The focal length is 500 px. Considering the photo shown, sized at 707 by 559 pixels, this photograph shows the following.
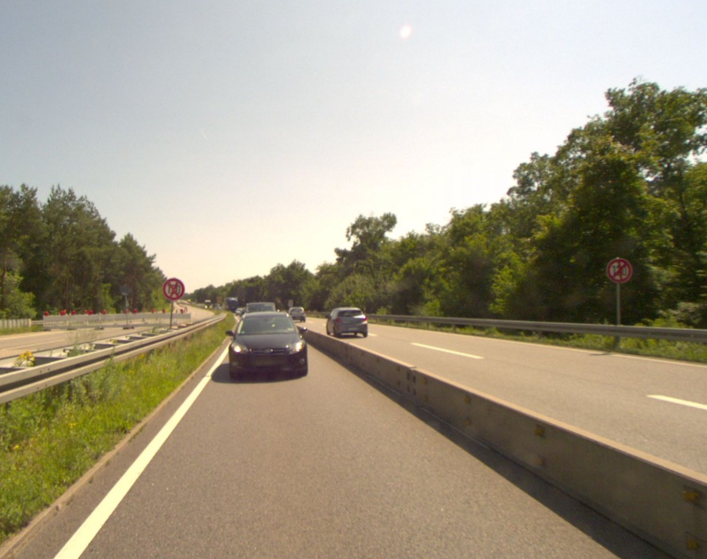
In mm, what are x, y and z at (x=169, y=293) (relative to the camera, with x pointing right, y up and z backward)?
(-6081, -450, -15473)

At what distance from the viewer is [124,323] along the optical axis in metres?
31.8

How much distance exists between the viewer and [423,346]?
1969 centimetres

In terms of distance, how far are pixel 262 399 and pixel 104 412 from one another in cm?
307

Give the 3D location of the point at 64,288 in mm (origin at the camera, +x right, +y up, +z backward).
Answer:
(-35755, -952, -56092)

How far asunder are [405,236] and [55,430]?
69.2m

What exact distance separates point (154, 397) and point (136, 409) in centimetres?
90

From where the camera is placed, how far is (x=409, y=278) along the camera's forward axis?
159 feet

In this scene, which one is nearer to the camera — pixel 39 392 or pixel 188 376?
pixel 39 392

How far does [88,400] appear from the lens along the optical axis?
659cm

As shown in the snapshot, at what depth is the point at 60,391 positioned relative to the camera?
5782mm

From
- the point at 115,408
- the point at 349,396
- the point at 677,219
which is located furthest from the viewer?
the point at 677,219

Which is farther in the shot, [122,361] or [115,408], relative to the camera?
[122,361]

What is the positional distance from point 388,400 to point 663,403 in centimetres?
420

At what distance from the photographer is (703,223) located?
109 feet

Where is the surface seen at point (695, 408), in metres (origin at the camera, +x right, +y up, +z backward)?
(4.93, -1.95, -8.37)

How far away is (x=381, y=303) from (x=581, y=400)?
1894 inches

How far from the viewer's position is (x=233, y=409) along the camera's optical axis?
7987 mm

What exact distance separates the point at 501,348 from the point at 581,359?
3510mm

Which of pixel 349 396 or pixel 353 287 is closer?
pixel 349 396

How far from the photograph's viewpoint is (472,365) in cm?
1375

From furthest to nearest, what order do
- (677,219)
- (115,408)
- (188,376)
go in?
(677,219) > (188,376) > (115,408)

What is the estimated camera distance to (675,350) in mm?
17556
